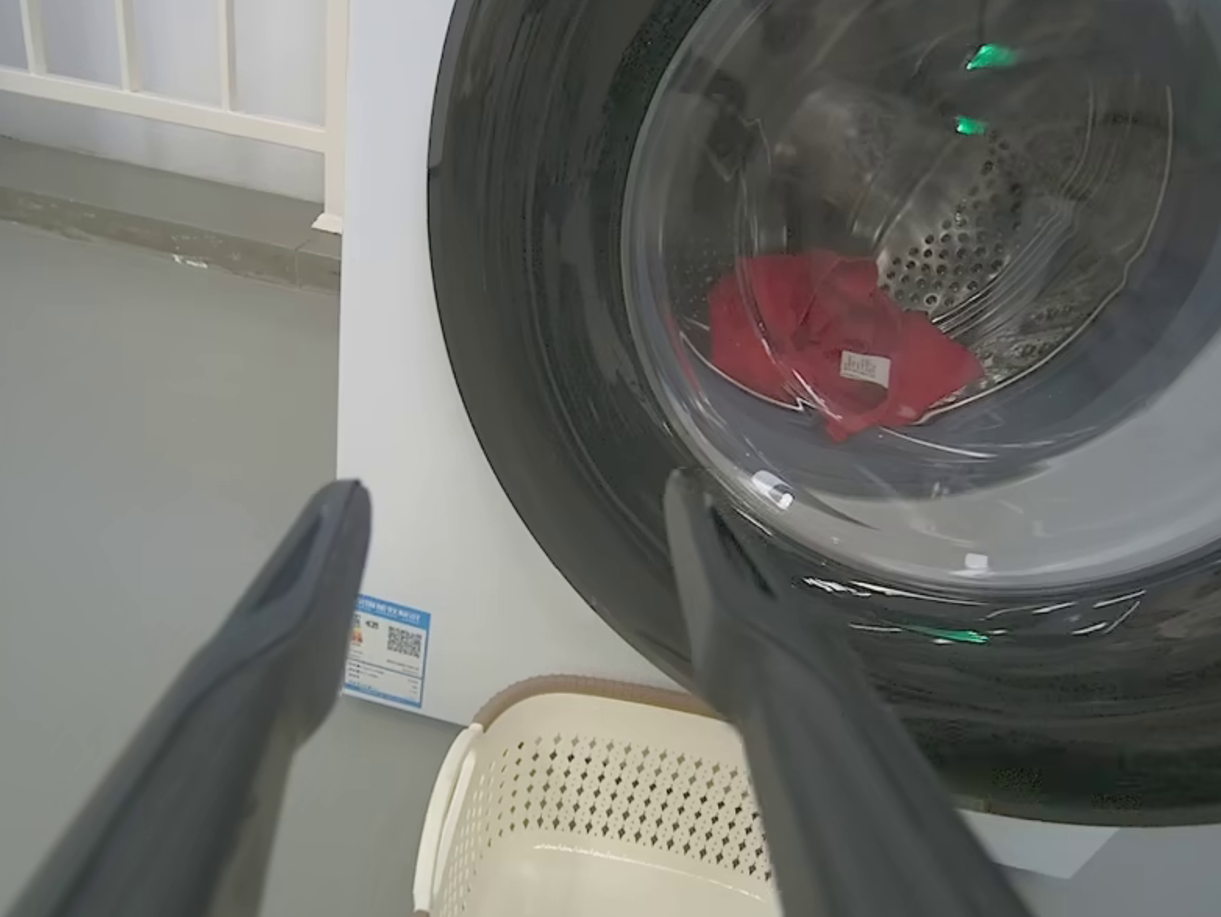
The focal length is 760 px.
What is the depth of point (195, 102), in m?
1.065
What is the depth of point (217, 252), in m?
1.118
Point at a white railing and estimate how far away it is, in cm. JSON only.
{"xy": [27, 82], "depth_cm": 107.8}
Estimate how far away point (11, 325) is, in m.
0.964
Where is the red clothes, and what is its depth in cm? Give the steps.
Location: (840, 342)
Edge pixels: (779, 401), (885, 290)
Size in the image = sqrt((885 - 779)**2 + (401 - 290)**2) = 153 px
True size ~ 9.4 cm
Depth = focal length * true size / size in the image = 760 * 9.4 / 153 = 46.7 cm
